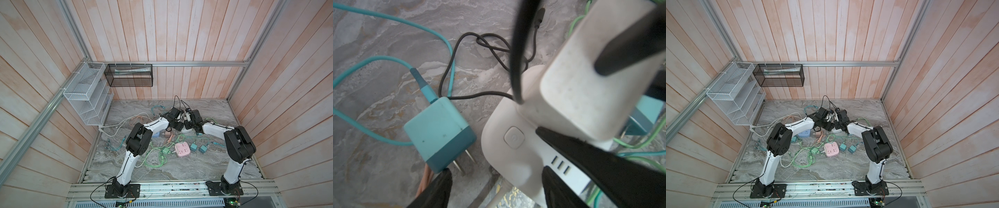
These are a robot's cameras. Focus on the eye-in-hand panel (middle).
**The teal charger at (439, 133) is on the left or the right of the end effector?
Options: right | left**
left

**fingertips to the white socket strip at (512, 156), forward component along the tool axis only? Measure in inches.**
0.3 inches

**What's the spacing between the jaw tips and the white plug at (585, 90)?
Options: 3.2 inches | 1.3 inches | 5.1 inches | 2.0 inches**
3.2 inches

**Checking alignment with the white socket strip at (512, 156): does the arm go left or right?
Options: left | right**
right

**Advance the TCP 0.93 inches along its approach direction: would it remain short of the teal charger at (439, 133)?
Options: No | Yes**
No

